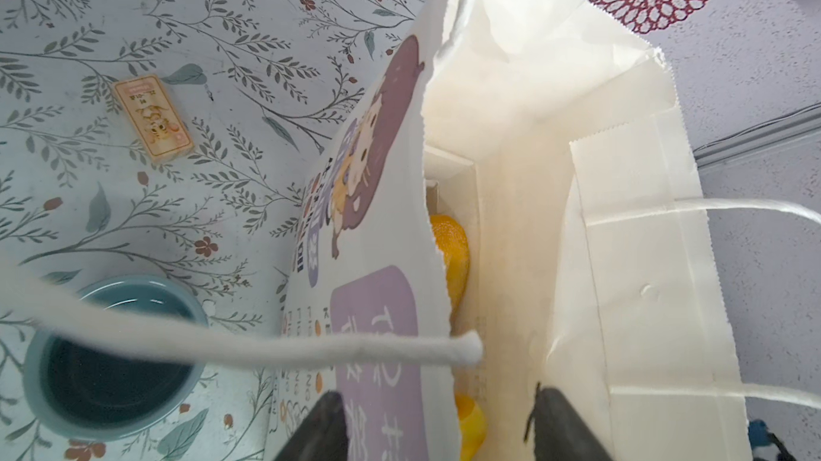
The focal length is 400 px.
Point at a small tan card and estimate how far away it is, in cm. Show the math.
Pixel: (141, 93)
Opposite edges: (133, 78), (175, 156)
Apparent size = √((175 − 133)² + (156 − 78)²) = 89 px
Actual size ≈ 6.2 cm
Distance from the camera = focal length × actual size / apparent size = 400 × 6.2 / 89 = 27.9 cm
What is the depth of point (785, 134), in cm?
74.6
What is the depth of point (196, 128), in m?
0.319
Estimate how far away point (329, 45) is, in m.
0.408
